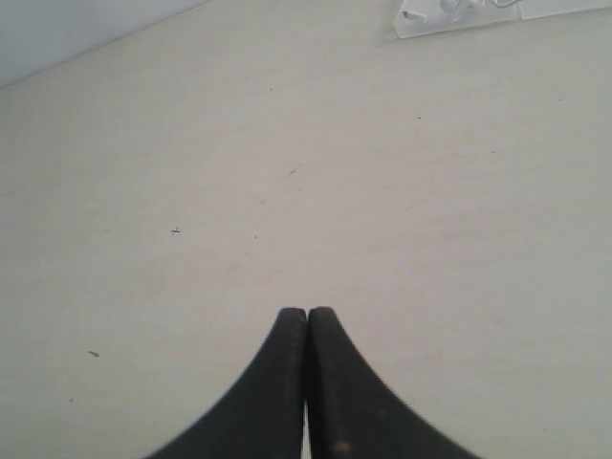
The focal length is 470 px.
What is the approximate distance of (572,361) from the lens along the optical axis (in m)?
0.206

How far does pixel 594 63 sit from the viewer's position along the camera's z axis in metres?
0.290

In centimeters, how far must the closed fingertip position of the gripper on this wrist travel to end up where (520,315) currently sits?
14.9

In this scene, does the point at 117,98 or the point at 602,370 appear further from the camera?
the point at 117,98

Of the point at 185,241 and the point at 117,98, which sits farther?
the point at 117,98

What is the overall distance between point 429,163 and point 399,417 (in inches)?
9.83

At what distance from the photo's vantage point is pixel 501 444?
200mm

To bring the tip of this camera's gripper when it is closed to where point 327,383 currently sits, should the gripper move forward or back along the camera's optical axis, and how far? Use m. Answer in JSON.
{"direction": "back", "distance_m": 0.038}

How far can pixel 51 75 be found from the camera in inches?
29.70

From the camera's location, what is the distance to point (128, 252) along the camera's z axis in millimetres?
395

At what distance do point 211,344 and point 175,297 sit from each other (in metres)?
0.056

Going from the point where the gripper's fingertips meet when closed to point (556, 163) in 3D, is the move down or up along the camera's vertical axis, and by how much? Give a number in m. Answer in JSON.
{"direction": "up", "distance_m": 0.059}

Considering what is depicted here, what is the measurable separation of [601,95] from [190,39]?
1.533 feet

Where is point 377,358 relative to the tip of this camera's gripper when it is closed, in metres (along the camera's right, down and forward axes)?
(0.038, 0.044, 0.125)

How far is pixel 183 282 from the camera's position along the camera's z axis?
1.132 feet

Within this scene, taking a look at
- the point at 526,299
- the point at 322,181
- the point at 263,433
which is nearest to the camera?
the point at 263,433

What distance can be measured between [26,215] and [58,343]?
207mm

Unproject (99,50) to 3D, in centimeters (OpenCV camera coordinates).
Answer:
(-31.0, -24.4, 72.0)

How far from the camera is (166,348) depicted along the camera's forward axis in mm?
316

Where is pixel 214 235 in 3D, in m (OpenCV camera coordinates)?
(-0.069, 0.019, 0.359)

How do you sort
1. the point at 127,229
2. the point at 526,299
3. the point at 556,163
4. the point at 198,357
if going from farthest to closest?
the point at 127,229
the point at 198,357
the point at 556,163
the point at 526,299

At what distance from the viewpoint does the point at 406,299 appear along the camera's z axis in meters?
0.257

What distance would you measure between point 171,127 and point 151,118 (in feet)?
0.154

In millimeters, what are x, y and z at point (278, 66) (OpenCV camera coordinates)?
(-25, -140, 457)

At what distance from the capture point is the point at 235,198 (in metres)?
0.372

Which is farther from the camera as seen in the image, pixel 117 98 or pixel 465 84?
pixel 117 98

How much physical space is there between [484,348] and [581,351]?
40 mm
